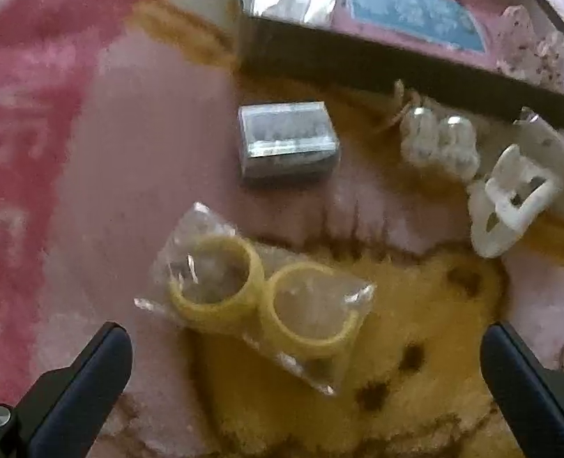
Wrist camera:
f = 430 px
1. How distant is the dark shallow box near [395, 73] from point [434, 173]? (in mm)
about 65 mm
2. How distant is point [398, 235] from the small grey case near [287, 139]? (in mm)
about 69 mm
3. How distant is point [155, 306] from point [390, 247]? (in mm)
about 107 mm
4. How distant is point [188, 140] from point [100, 355]? (in mm)
about 134 mm
5. What's nearer the camera in this picture, point [155, 306] or the small grey case near [287, 139]?
point [155, 306]
6. How far off is point [390, 247] from whoever took this picture? (in mm)
about 194 mm
7. distance from camera to point [398, 235]? (in mm)
about 198 mm
8. Which is the more distant of point [100, 355] and point [188, 140]?
point [188, 140]
